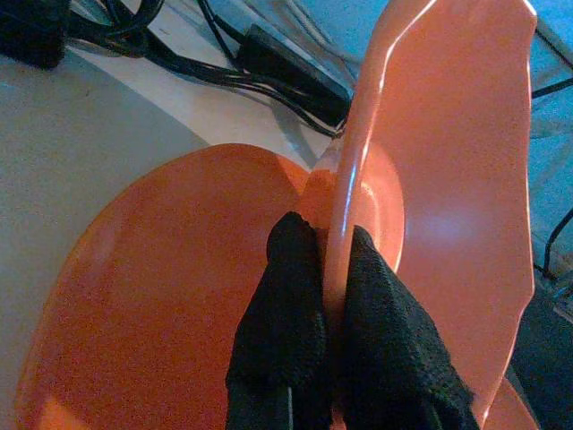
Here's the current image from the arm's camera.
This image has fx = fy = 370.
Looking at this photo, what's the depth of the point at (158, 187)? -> Roughly 15 cm.
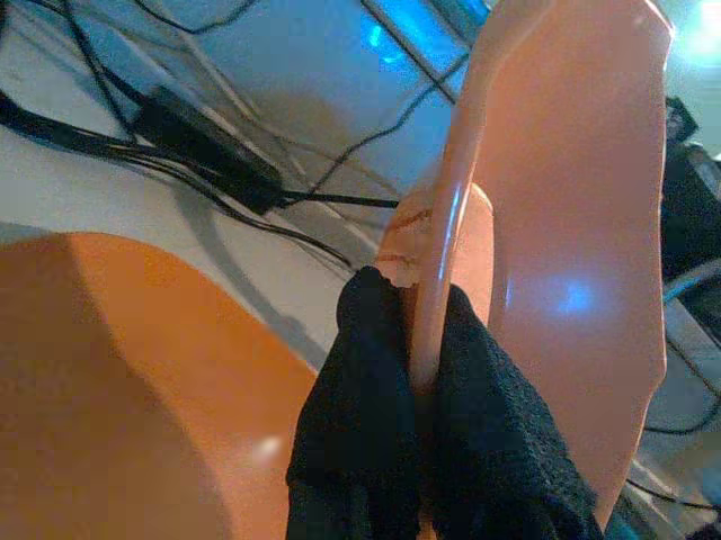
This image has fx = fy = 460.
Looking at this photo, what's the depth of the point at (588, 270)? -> Roughly 20 cm.
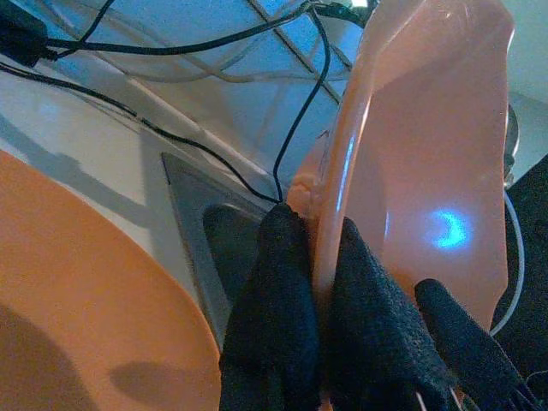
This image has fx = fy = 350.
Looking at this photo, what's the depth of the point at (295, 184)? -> Roughly 11 cm.
